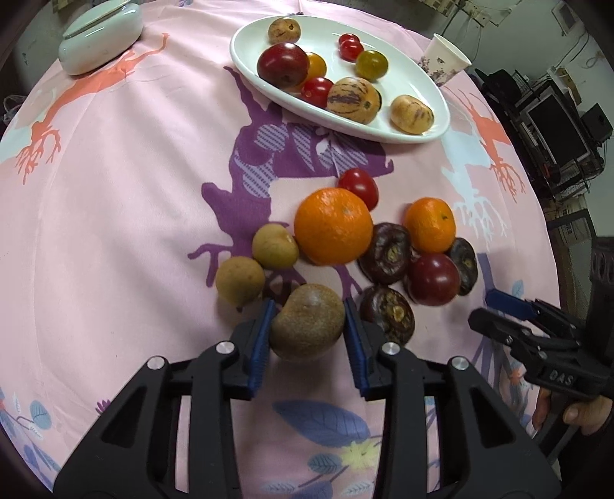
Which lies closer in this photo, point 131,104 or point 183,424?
point 183,424

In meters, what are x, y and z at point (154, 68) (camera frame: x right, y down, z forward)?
(-0.166, -0.191, 0.161)

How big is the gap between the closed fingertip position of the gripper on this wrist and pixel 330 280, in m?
0.028

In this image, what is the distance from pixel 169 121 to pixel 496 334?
29.9 cm

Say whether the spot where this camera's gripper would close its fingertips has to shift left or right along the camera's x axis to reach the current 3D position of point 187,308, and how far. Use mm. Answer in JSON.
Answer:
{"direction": "left", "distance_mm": 70}

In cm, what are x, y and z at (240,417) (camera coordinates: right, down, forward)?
(-4.1, 10.5, 11.1)

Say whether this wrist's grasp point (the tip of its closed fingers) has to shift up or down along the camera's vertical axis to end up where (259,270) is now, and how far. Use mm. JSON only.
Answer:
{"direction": "up", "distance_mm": 21}

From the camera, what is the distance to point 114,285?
11.2 centimetres

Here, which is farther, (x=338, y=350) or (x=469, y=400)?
(x=338, y=350)

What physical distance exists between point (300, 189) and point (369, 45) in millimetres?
282

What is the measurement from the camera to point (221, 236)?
141mm

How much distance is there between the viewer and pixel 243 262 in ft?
0.403

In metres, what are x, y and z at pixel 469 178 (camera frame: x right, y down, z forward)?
(0.196, -0.080, 0.227)

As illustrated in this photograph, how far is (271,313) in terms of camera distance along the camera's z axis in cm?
10.5

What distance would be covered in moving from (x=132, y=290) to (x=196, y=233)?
57mm

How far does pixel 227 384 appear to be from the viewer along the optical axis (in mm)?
63

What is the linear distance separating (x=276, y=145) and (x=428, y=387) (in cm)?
17.6

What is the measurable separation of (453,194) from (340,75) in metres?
0.183

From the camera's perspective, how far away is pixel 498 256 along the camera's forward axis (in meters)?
0.208

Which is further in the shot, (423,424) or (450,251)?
(450,251)

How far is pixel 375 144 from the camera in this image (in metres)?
0.199

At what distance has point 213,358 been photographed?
0.229 ft

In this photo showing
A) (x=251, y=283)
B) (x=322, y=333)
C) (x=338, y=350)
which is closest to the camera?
(x=322, y=333)

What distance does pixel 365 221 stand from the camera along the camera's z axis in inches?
5.09

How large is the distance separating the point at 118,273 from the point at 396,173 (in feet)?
0.760

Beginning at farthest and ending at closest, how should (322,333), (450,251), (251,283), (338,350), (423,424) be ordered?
(450,251) > (338,350) > (251,283) > (322,333) > (423,424)

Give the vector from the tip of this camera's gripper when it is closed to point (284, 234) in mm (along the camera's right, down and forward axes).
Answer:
(-12, -40, 0)
